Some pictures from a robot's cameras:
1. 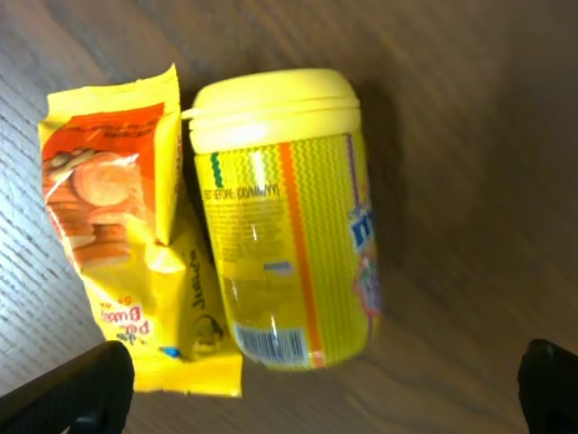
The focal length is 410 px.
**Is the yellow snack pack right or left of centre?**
left

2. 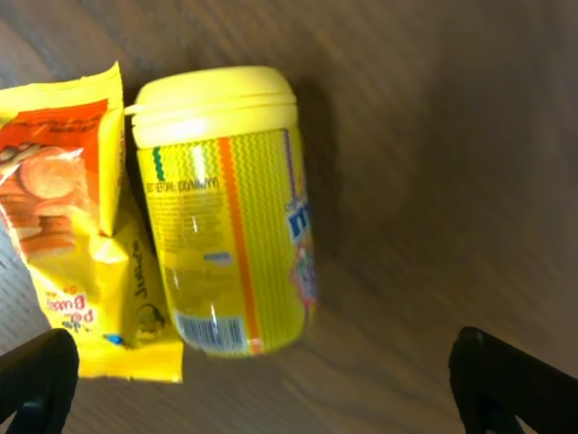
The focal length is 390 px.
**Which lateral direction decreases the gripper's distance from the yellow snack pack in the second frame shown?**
left

